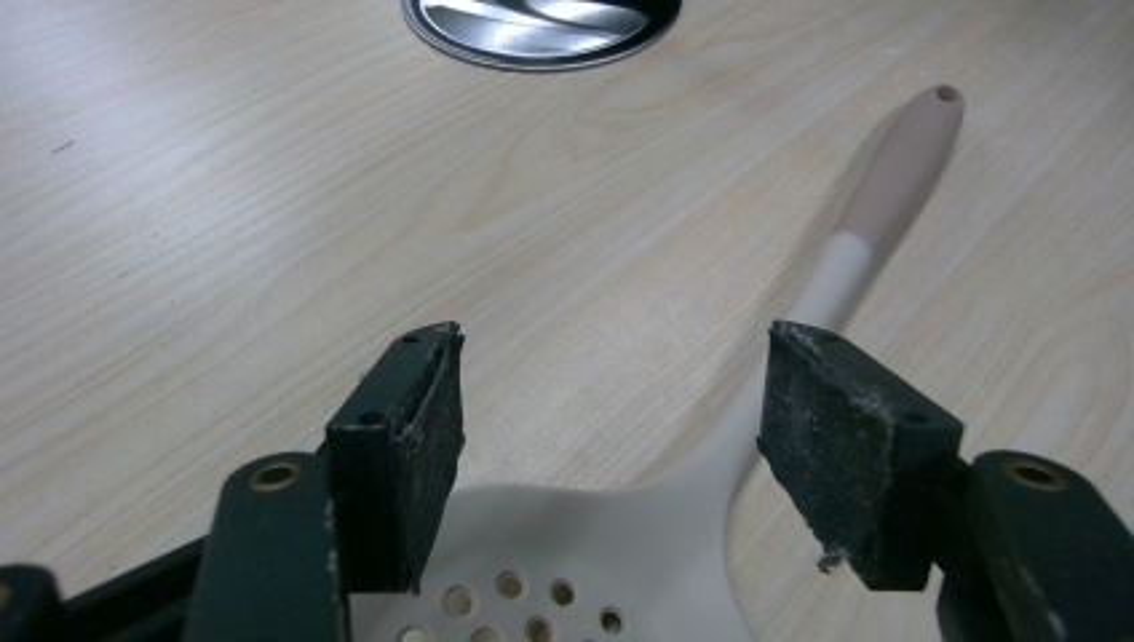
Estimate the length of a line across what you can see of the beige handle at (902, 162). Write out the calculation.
Physical size ≈ 2.5 cm
Endpoints: (879, 150), (934, 178)
Size in the image = √((934 − 879)² + (178 − 150)²) = 62 px
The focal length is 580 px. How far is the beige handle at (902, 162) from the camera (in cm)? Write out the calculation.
Depth = focal length × physical size / size in the image = 580 × 2.5 / 62 = 23.4 cm
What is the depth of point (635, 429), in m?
0.172
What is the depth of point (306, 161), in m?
0.228
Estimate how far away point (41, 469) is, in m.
0.154
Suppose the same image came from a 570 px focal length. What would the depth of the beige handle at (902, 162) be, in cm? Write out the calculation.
Depth = focal length × physical size / size in the image = 570 × 2.5 / 62 = 23.0 cm
